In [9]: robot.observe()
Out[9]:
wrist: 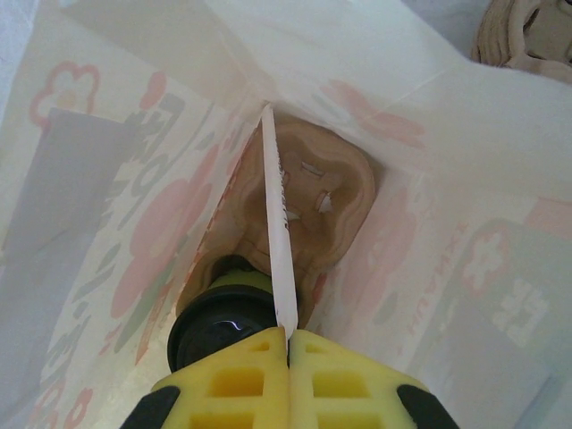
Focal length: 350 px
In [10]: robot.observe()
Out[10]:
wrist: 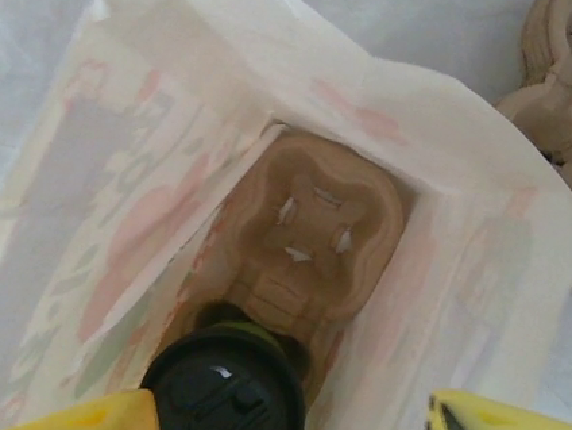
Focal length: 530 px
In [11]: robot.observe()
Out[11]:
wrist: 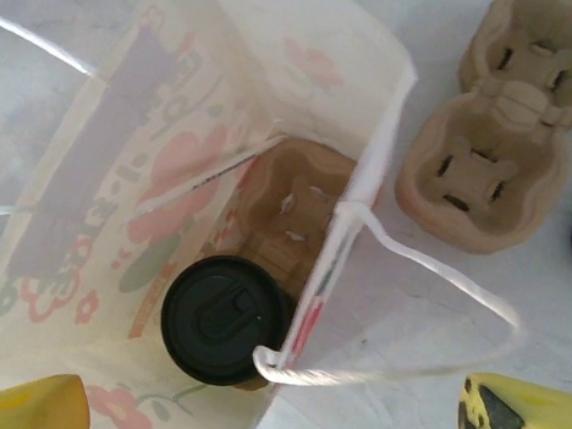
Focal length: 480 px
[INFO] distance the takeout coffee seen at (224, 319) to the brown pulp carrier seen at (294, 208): 16 cm.
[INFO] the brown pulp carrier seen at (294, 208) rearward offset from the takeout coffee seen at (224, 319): 13 cm.
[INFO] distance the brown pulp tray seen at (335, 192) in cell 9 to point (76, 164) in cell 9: 25 cm.
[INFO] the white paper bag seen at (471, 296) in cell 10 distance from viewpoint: 15 cm.
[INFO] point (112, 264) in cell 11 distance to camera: 29 cm.
